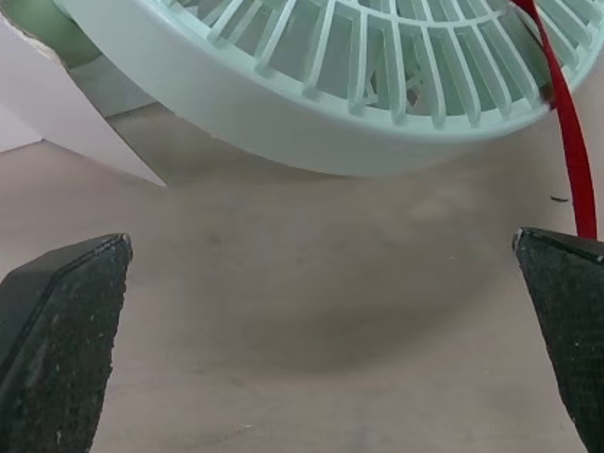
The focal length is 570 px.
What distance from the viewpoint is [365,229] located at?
0.517 feet

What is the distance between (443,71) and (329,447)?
8.9 cm

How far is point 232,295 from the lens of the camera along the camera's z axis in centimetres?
15.7

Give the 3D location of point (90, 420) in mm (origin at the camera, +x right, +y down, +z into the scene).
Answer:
(-28, 26, 76)

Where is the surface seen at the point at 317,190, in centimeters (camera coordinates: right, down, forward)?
(0.5, -1.1, 16.6)

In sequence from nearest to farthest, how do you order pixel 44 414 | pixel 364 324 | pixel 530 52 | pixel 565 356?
pixel 44 414, pixel 565 356, pixel 530 52, pixel 364 324

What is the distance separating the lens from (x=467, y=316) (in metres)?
0.142

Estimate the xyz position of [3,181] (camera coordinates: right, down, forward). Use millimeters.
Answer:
(-101, -15, 192)

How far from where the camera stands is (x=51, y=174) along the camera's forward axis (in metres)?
0.188

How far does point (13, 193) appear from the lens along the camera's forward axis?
188 millimetres

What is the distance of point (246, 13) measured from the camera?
0.312ft

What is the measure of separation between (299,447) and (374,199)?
6.9 centimetres

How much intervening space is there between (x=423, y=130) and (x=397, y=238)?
5.5cm

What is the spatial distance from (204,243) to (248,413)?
4.9cm

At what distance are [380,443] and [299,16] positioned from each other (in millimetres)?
96

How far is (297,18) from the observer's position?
0.324ft

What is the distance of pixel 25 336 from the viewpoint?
63 millimetres

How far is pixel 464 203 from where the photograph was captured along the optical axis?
156 mm

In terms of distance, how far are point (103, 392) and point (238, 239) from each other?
0.084m

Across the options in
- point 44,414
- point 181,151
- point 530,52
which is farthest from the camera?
point 181,151

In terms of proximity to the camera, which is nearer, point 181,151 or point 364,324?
point 364,324

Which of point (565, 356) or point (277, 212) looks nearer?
point (565, 356)

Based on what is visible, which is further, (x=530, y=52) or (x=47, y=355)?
(x=530, y=52)
